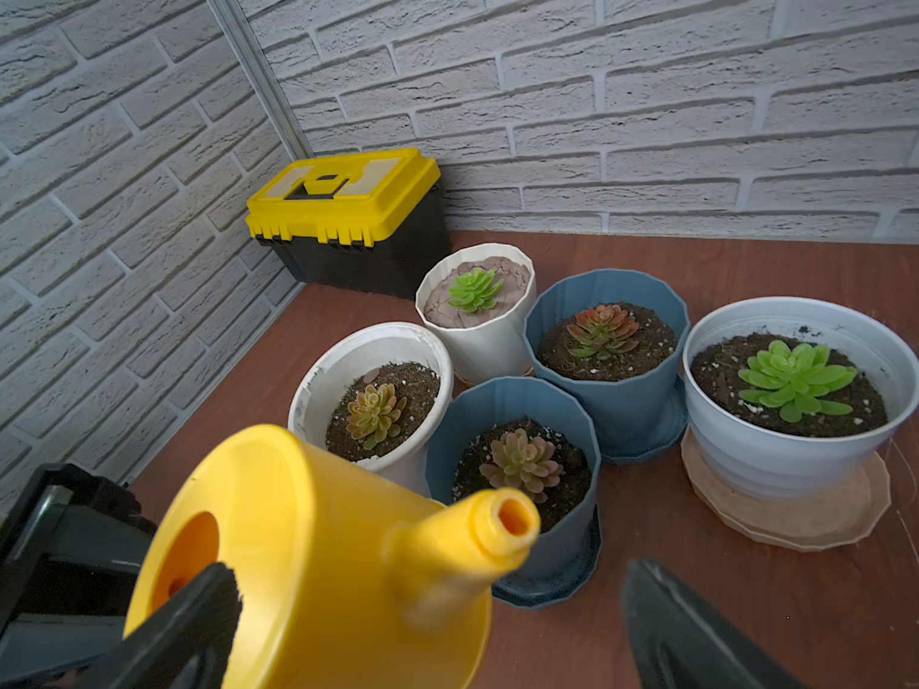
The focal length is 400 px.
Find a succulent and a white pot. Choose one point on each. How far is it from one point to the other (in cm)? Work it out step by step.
Succulent: pixel (796, 376), depth ≈ 28.9 cm
White pot: pixel (772, 464), depth ≈ 28.7 cm
Difference across the image ≈ 6.1 cm
Depth difference = 28.9 − 28.7 = 0.2 cm
Straight-line distance = √(difference across the image² + depth difference²) = √(6.1² + 0.2²) = 6.1 cm
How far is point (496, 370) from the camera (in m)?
0.474
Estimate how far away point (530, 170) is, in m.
0.651
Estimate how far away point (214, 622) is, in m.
0.087
